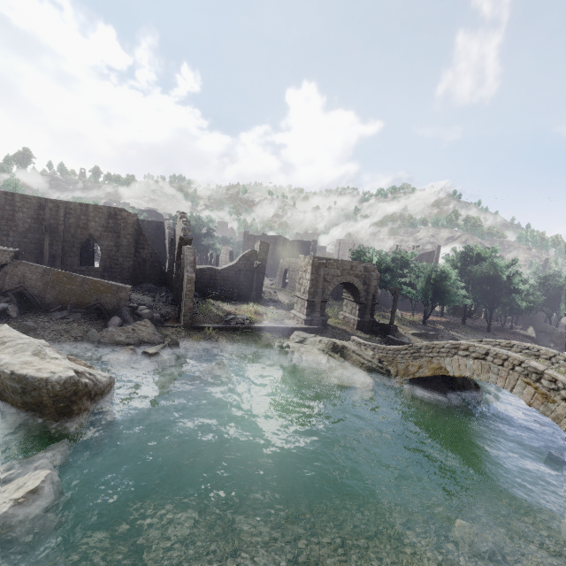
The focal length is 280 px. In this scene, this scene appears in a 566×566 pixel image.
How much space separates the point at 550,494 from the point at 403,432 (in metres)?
5.52

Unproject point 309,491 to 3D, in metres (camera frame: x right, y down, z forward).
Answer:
(0.92, 7.35, 9.99)

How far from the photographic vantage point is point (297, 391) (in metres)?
16.8

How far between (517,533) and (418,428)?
5.88 metres

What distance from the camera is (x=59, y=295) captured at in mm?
17469

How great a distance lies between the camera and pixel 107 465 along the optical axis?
9.71 m

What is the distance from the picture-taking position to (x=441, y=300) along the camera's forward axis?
3488 cm

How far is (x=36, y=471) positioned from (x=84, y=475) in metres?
2.23

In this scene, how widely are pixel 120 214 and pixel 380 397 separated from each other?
26797 millimetres

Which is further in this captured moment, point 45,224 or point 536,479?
point 45,224

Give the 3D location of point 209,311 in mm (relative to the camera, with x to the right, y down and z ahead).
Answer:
(-6161, 2398, 23609)

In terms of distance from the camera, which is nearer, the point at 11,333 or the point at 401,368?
the point at 11,333

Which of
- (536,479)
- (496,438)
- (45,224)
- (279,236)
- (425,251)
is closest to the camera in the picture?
(536,479)

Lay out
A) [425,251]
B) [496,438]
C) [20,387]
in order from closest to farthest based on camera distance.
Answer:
[20,387]
[496,438]
[425,251]

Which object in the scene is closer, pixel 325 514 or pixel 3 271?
pixel 325 514

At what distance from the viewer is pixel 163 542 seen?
751 centimetres

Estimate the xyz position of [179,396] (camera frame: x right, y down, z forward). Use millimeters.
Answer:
(-5068, 5591, 13922)

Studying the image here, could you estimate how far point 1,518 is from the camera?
6.25 meters

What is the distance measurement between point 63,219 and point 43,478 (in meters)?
24.2

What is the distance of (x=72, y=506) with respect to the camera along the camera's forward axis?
26.3ft

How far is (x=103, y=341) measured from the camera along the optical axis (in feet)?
51.8

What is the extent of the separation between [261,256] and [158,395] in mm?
21824

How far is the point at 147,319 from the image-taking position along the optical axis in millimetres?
17609
